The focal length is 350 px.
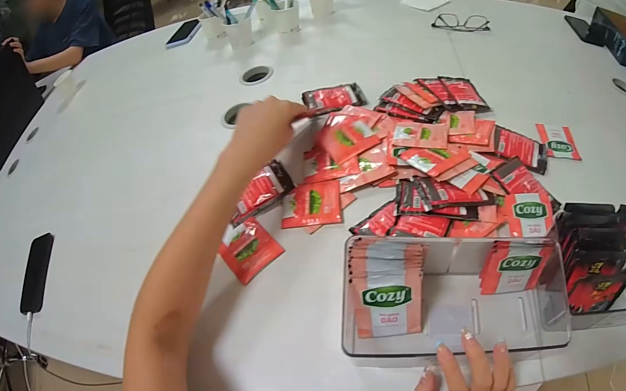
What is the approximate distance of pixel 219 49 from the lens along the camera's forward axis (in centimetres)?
77.1

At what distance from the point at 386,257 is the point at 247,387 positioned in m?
0.203

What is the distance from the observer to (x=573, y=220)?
0.873 ft

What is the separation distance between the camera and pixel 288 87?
0.605 m

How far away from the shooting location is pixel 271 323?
0.355 meters

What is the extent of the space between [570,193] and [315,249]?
34.9cm

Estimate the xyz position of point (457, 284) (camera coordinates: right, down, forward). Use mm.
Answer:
(154, 96, 342)

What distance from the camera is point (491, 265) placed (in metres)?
0.301

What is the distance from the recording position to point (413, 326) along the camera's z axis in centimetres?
31.4

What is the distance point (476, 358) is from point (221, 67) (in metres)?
0.715

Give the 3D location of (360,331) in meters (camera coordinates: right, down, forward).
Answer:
(0.042, 0.133, 0.321)

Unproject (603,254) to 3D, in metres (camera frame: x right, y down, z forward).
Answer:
(0.273, 0.053, 0.243)

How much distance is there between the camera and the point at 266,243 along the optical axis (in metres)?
0.414

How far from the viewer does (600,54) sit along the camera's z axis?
1.959 feet

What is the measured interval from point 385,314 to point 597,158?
422mm

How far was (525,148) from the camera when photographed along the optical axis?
0.432m
